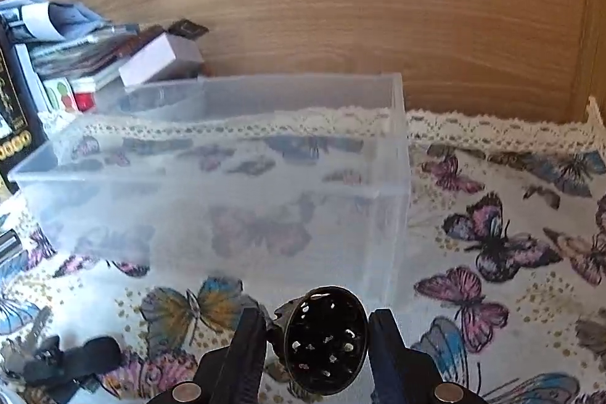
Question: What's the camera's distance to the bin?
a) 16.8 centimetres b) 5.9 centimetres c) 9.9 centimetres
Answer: a

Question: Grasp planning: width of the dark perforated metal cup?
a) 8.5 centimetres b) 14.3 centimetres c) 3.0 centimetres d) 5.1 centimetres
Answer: c

